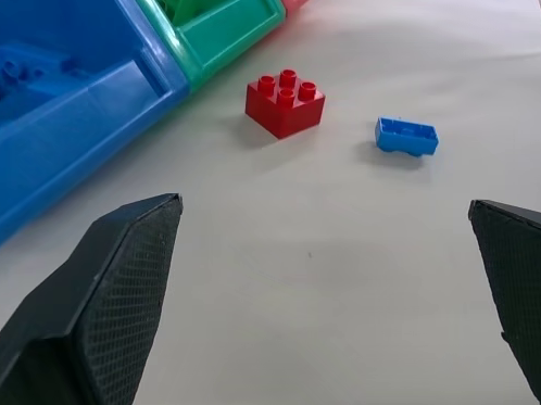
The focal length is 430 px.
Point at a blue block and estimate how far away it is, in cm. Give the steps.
Pixel: (405, 135)
Edges: (375, 132), (438, 143)
Size in the image = √((438 − 375)² + (143 − 132)²) = 64 px
True size ≈ 3.3 cm
Distance = focal length × true size ÷ size in the image = 430 × 3.3 ÷ 64 = 22.2 cm
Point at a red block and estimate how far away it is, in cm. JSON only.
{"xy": [284, 102], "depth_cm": 21.6}
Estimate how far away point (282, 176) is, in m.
0.203
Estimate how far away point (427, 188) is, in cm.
21.1
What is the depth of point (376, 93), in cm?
27.3
